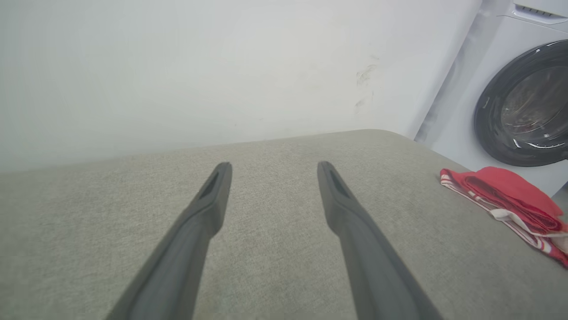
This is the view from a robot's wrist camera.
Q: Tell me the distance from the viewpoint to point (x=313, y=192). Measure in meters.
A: 0.289 m
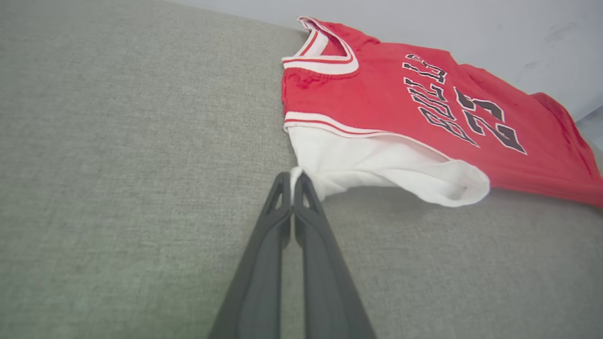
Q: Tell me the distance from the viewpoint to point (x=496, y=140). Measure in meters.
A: 0.262 m
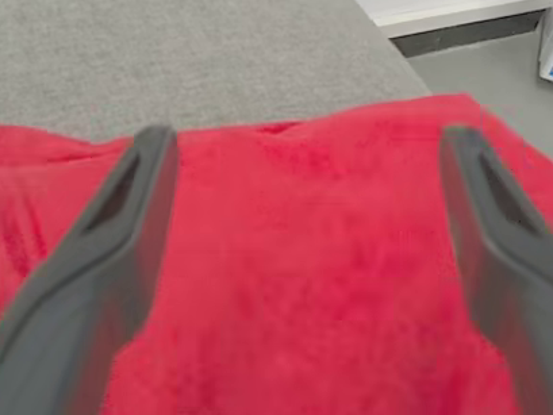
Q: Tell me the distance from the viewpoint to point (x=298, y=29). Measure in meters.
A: 0.321 m
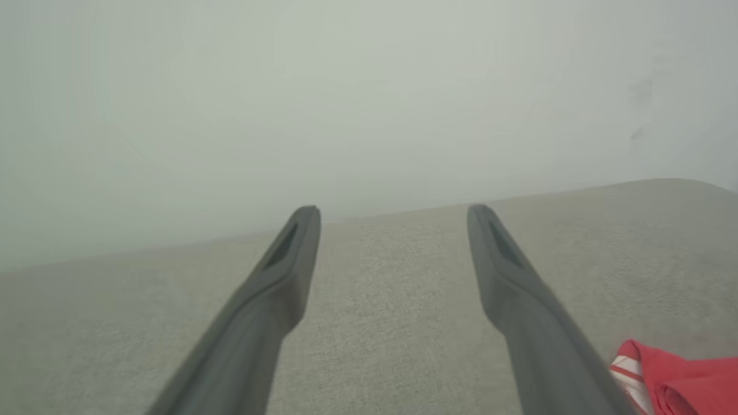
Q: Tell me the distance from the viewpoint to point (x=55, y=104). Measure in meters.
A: 0.479 m
